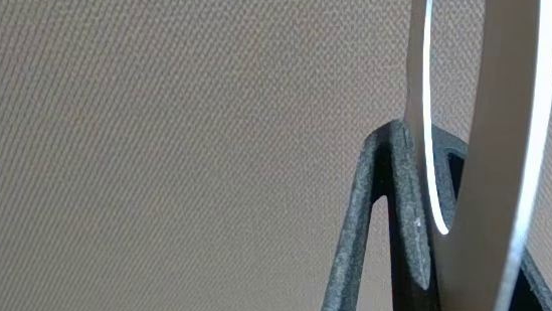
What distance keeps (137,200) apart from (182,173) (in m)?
0.016

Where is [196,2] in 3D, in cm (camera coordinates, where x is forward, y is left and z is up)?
(15.2, 1.8, 3.5)

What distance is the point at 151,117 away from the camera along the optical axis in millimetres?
172

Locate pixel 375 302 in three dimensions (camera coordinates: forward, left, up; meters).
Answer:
(0.238, -0.037, -0.055)

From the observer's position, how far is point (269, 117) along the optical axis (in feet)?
0.574

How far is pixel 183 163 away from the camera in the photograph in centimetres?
18.2

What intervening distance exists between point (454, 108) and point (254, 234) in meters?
0.072

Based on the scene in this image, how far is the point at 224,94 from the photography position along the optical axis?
0.169 meters

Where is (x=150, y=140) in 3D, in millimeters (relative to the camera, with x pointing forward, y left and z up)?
(176, 33, 4)

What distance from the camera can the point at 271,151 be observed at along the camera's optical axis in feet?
0.599

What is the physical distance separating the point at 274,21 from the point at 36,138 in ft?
0.222

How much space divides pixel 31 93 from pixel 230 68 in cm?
4.8

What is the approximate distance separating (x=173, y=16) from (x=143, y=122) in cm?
3.1

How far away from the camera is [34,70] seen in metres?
0.160

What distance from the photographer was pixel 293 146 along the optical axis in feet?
0.598

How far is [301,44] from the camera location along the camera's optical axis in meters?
0.162

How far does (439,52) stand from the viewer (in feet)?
0.550
